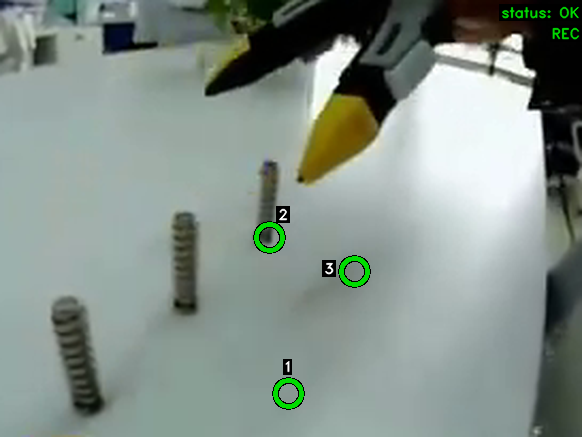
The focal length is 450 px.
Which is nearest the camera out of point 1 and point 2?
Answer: point 1
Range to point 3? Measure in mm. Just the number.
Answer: 307
